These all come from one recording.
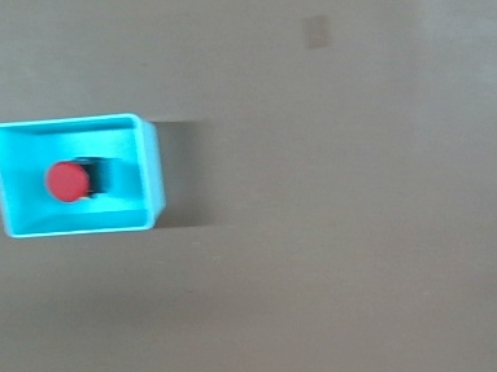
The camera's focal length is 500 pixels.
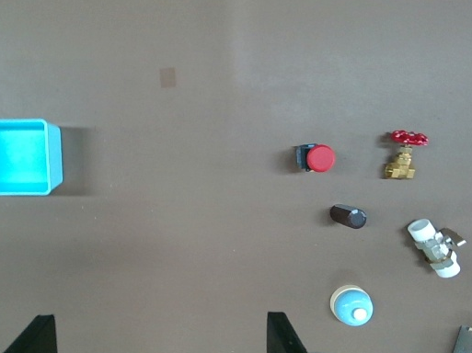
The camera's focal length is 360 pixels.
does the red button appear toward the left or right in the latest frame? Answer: Right
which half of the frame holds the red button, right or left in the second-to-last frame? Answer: Left
